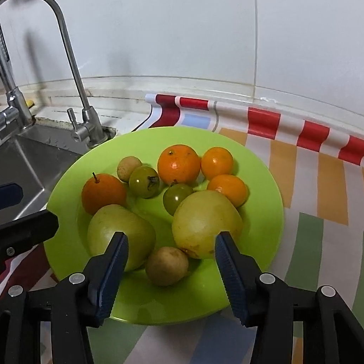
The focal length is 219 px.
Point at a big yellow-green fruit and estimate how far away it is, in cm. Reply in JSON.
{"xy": [205, 223], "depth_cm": 13.4}
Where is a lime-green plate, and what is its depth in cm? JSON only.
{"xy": [267, 190], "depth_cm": 18.2}
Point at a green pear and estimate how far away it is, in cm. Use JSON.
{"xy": [115, 220], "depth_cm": 13.2}
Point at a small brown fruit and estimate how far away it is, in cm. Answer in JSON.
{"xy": [167, 265], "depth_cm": 12.9}
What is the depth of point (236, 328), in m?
0.118
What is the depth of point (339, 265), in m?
0.133
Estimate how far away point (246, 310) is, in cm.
6.4
